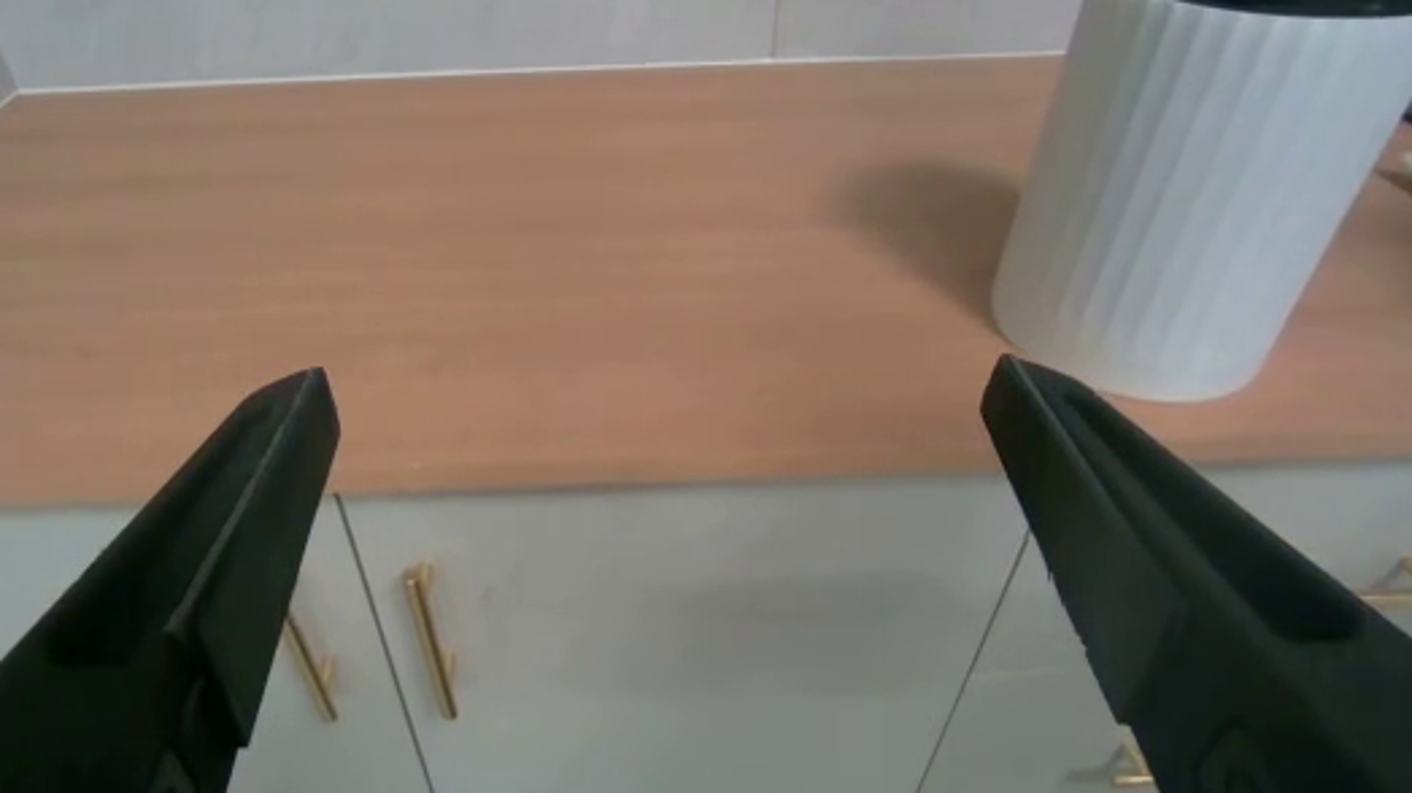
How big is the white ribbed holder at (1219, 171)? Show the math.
Actual size: about 19.6 cm
Edge pixels: (1148, 397), (1268, 16)
Apparent size = sqrt((1268 - 1148)^2 + (397 - 16)^2) = 399 px
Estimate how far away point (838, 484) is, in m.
0.49
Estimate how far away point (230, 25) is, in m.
0.89
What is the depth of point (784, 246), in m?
0.63
